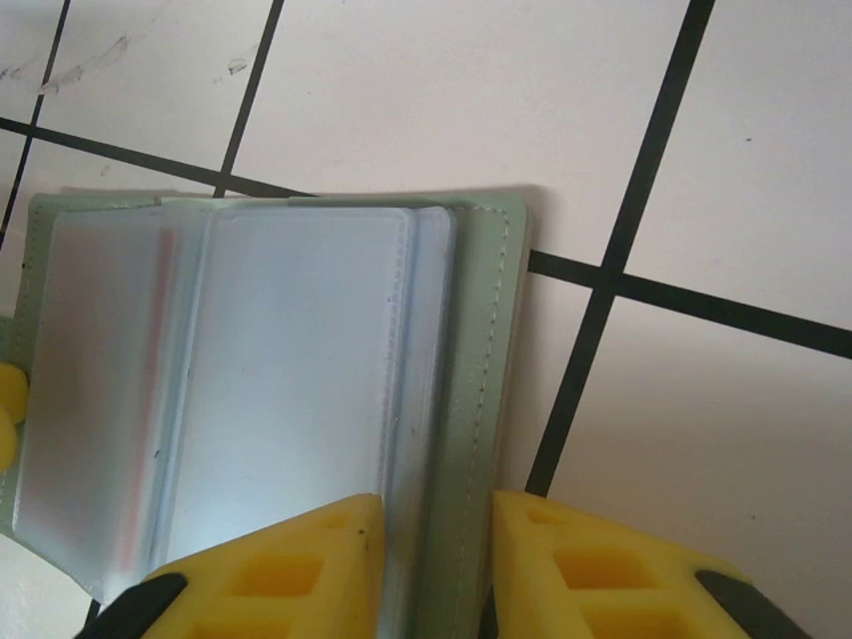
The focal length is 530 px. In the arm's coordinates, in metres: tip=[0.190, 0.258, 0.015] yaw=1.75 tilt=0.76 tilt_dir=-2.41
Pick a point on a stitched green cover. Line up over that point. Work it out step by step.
Stitched green cover: pixel (489, 266)
Going straight down, the gripper lands at: (437, 519)
Gap right in the image ≈ 0.013 m
Gap up in the image ≈ 0.043 m
Image right, in the arm's axes = (cos(yaw), sin(yaw)) = (cos(1.75), sin(1.75)) = (-0.178, 0.984)
Image up, in the arm's axes = (-sin(yaw), cos(yaw)) = (-0.984, -0.178)
Move = gap right × image right + gap up × image up = 0.013 × (-0.178, 0.984) + 0.043 × (-0.984, -0.178) = (-0.045, 0.005) m
Goal = tip + move = (0.190, 0.258) + (-0.045, 0.005) = (0.145, 0.263) m
Length of the move = √((-0.045)² + 0.005²) = 0.045 m
Lined up before moving (within 0.02 m)? 0.045 ≥ 0.02, so no
